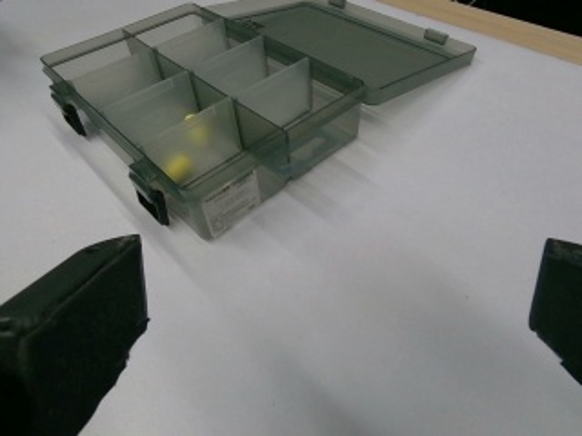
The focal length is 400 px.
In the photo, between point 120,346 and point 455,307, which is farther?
point 455,307

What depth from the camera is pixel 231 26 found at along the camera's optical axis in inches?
12.00

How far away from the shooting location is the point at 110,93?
280 millimetres

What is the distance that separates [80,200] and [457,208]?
22.8 cm

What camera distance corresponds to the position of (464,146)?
0.836 ft

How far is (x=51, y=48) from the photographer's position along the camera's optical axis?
1.276 feet

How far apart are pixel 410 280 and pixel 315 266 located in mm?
48

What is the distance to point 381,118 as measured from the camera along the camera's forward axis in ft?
0.92

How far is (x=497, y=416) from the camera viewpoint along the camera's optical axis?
6.08 inches

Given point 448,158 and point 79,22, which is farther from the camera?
point 79,22

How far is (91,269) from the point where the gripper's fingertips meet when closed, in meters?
0.06

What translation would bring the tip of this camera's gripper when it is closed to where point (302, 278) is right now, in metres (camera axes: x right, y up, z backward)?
(-0.005, -0.024, -0.089)

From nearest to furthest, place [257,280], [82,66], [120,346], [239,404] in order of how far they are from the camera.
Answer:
[120,346]
[239,404]
[257,280]
[82,66]

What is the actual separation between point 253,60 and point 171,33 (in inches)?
3.63

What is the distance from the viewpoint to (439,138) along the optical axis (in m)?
0.26

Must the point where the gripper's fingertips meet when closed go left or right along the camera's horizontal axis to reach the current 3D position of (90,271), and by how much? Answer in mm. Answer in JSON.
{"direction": "left", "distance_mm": 46}

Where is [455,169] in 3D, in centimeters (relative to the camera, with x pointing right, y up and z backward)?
(10.2, 3.0, -24.2)

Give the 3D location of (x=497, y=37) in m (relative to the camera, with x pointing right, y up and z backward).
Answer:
(0.189, 0.165, -0.355)

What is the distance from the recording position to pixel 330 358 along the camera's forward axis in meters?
0.17

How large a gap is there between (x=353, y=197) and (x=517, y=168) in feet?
0.34

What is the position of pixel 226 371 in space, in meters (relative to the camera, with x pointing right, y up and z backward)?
(-0.028, -0.068, -0.174)

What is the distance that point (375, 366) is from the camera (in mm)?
171

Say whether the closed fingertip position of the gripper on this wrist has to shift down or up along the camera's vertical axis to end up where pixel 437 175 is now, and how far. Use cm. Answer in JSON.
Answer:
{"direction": "up", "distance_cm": 3.3}

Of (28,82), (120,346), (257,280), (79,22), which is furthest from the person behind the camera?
(79,22)

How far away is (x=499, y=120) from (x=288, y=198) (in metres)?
0.16

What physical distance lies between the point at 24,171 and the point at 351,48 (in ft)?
0.89
